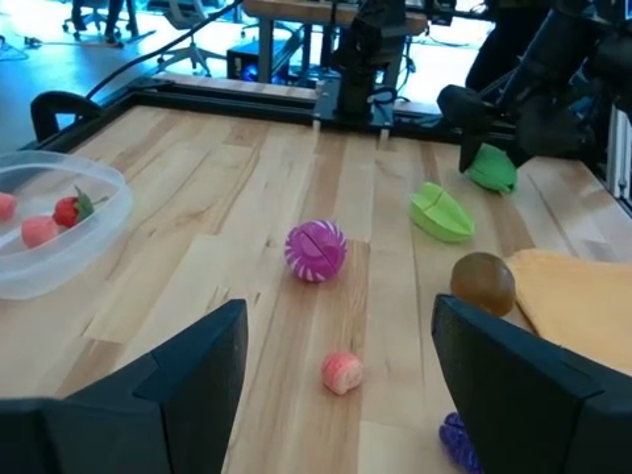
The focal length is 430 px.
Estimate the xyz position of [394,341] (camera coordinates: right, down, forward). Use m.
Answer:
(0.062, 0.083, 0.341)

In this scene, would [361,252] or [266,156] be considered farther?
[266,156]

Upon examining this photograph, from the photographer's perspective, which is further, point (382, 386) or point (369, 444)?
point (382, 386)

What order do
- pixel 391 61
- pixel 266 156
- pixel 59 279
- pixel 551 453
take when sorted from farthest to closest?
1. pixel 391 61
2. pixel 266 156
3. pixel 59 279
4. pixel 551 453

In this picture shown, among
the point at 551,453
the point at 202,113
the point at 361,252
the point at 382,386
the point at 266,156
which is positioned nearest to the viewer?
the point at 551,453

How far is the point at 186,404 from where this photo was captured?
6.5 centimetres

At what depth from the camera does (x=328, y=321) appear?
1.153ft

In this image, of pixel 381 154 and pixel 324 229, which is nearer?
pixel 324 229

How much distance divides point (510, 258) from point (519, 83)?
203 mm

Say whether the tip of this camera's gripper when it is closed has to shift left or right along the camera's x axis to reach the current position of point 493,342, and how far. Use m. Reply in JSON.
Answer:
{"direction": "right", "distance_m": 0.026}

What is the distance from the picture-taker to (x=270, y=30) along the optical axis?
71.04 inches

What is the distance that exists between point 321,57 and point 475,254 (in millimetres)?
3174

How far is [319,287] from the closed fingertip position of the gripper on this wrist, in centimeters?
27.5

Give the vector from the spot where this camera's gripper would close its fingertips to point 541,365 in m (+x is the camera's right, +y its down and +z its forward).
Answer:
(0.030, 0.000, -0.041)

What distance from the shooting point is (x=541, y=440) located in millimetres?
66

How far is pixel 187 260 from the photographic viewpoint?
397 millimetres

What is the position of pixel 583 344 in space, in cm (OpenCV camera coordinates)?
(21.3, 8.6, 34.5)

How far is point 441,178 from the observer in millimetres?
581

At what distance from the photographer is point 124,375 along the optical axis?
2.54 inches

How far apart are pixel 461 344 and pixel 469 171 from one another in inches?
20.48

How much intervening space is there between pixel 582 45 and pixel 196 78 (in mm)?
623

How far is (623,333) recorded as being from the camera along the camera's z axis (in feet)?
1.181

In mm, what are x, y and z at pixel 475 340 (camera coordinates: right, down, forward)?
(31, 20, 85)

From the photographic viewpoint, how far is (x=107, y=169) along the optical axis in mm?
420

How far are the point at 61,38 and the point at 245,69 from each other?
2941mm

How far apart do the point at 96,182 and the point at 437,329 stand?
40.7cm

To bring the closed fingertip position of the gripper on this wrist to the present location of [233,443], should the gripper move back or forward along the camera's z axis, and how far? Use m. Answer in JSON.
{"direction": "forward", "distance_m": 0.152}
